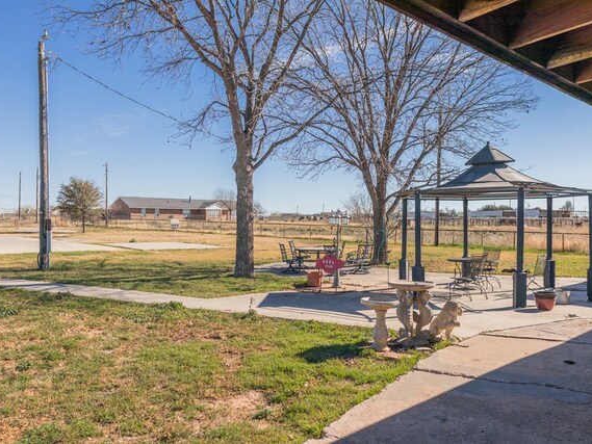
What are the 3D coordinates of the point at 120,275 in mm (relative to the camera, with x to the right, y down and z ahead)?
(-4982, 1504, 13362)

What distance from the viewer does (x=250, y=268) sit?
522 inches

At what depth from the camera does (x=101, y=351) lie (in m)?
5.76

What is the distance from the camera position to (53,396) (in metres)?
4.26

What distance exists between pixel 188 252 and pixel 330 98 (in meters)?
12.7

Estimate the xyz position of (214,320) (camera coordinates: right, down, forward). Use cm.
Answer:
(-130, 158, 756)

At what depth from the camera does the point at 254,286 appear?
37.6ft

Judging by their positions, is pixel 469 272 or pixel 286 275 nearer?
pixel 469 272

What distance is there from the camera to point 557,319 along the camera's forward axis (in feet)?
26.0

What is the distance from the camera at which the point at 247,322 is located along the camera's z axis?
24.4 ft

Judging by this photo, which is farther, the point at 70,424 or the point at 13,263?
the point at 13,263

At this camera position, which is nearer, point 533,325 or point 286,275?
point 533,325

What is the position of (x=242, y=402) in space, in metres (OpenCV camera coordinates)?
(-0.47, 1.60, 4.19)

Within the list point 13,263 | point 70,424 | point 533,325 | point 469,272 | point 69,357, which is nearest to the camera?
point 70,424

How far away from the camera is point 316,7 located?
41.6 feet

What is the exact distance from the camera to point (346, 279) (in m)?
13.3

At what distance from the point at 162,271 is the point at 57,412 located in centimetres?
1071

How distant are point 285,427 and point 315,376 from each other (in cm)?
120

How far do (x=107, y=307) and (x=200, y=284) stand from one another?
11.2 ft

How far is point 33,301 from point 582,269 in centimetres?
1626

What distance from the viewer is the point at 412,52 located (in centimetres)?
1743

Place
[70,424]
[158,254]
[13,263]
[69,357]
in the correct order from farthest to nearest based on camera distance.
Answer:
1. [158,254]
2. [13,263]
3. [69,357]
4. [70,424]

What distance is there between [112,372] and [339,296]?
19.8ft
